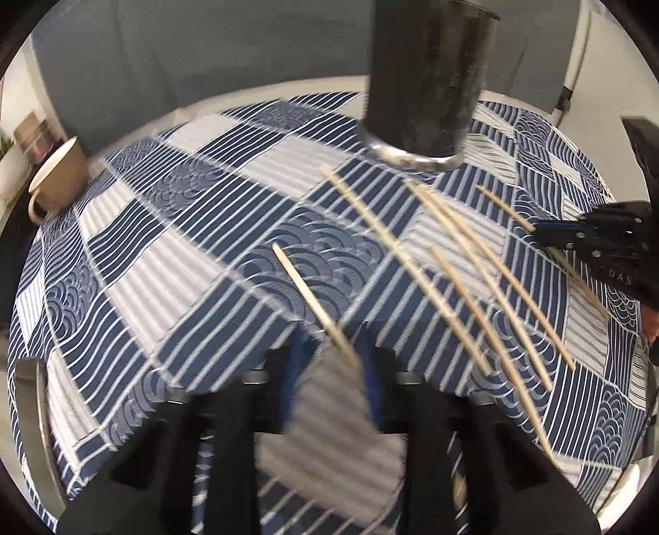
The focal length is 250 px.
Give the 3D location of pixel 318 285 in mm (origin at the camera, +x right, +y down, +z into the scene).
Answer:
(-6, 10, 146)

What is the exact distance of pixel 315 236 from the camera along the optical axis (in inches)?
6.47

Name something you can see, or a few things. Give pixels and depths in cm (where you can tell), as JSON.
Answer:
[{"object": "flat metal utensil", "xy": [29, 403]}, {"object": "beige mug", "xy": [58, 185]}, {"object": "tall dark utensil holder", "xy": [424, 82], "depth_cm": 14.4}]

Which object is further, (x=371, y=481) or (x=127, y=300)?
(x=127, y=300)

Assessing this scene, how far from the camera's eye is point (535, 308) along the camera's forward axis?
13.5cm

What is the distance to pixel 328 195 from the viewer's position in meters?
0.185

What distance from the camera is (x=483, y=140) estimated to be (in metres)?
0.246

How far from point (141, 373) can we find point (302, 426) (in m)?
0.100

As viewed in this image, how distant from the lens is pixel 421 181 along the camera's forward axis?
19.7 centimetres

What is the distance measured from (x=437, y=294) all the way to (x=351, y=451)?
99 millimetres

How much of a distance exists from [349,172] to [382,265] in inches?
3.61

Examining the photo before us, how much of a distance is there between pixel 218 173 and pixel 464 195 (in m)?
0.219

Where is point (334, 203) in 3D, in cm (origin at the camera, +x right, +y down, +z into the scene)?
(0.4, -4.7, 18.1)

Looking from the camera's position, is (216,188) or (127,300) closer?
(127,300)

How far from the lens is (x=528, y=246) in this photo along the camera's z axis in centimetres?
16.4

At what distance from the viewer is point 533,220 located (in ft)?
0.593

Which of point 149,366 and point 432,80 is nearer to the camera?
point 149,366

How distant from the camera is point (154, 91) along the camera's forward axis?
0.251 m
